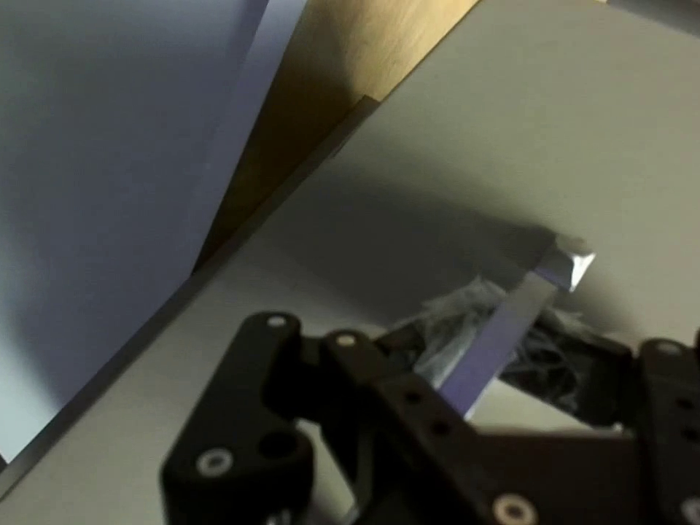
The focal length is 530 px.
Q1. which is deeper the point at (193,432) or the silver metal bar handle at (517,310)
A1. Probably the silver metal bar handle at (517,310).

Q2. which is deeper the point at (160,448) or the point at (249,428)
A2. Probably the point at (160,448).

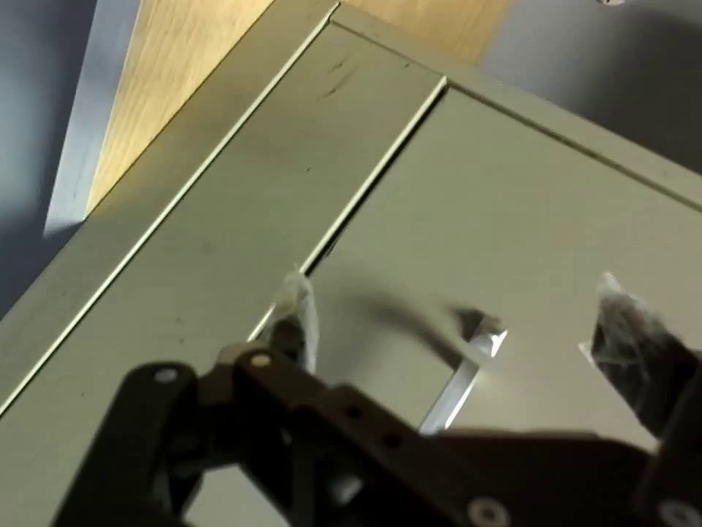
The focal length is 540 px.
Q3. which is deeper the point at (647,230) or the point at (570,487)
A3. Probably the point at (647,230).

